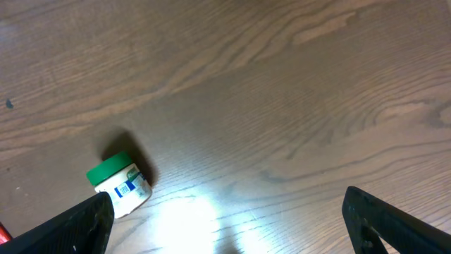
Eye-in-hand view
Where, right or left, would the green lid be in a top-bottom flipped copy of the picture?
left

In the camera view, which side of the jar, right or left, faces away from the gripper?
left

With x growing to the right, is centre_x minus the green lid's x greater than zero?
yes

